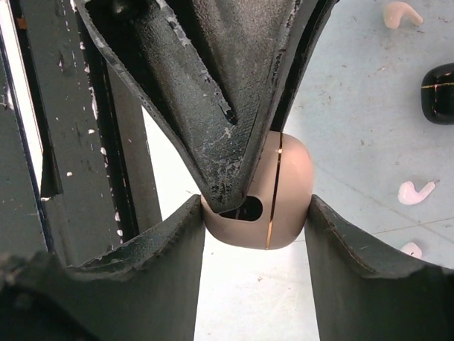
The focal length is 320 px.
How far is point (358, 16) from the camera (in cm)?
23.9
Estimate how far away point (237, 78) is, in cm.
9.5
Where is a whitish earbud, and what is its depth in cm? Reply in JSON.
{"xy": [399, 9], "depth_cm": 22.9}
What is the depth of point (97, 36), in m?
0.092
